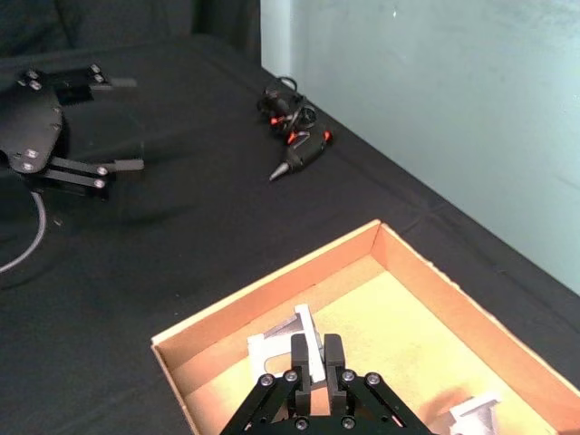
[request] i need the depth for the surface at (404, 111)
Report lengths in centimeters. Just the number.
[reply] 73.1
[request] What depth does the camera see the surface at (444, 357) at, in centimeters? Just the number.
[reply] 26.9
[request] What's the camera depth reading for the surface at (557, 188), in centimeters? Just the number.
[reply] 54.7
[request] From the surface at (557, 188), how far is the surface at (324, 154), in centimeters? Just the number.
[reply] 38.9
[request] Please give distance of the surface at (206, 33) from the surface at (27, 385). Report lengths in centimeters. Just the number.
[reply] 74.2
